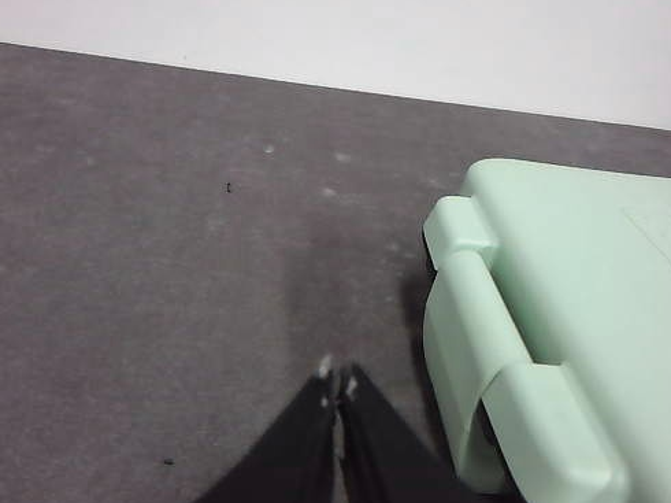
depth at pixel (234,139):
53 cm.
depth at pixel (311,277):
38 cm.
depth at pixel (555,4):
67 cm.
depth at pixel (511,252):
27 cm.
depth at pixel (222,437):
27 cm.
